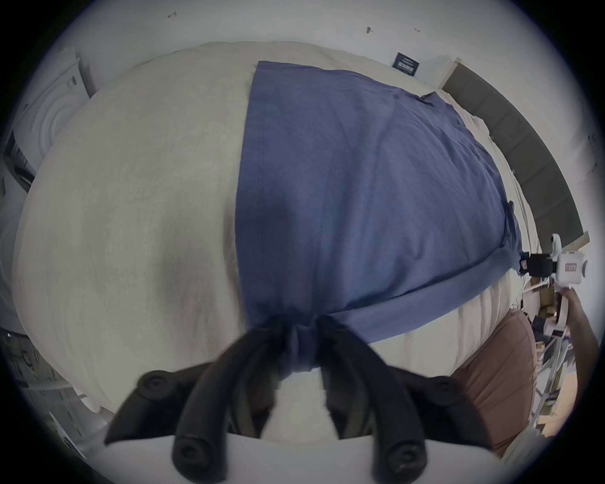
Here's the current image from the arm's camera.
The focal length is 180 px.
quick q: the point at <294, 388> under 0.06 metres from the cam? No.
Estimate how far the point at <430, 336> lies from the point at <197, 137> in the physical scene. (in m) About 0.300 metres.
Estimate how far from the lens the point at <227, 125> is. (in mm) About 154 millimetres.
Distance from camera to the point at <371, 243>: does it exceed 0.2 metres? No.
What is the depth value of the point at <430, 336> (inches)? About 4.8 inches.
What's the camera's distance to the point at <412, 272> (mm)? About 131 millimetres.
